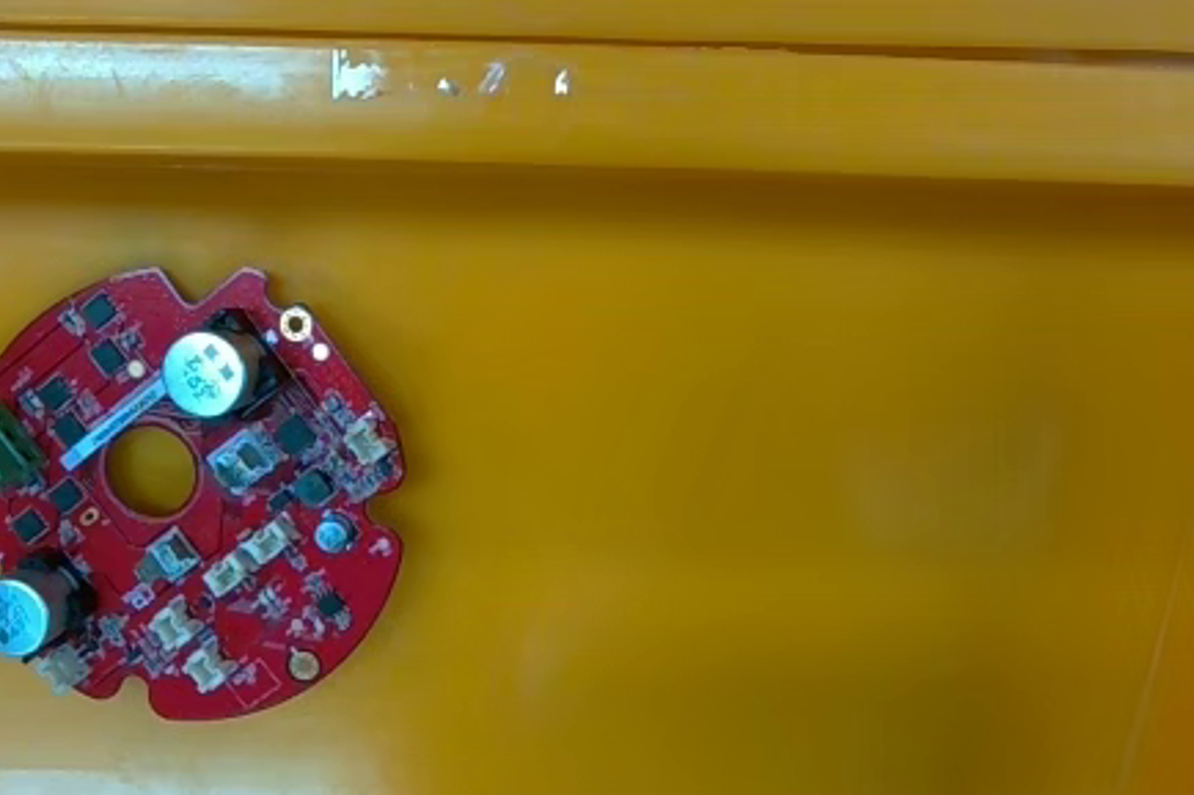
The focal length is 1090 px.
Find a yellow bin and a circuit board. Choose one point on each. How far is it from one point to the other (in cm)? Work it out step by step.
Yellow bin: pixel (760, 210), depth: about 20.9 cm
Circuit board: pixel (273, 559), depth: about 21.6 cm
Difference across the image: about 11.7 cm
Depth difference = 21.6 - 20.9 = 0.7 cm
Distance = sqrt(difference across the image^2 + depth difference^2) = sqrt(11.7^2 + 0.7^2) = 11.7 cm
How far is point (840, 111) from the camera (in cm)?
14.3
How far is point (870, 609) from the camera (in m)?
0.237
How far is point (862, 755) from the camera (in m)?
0.250
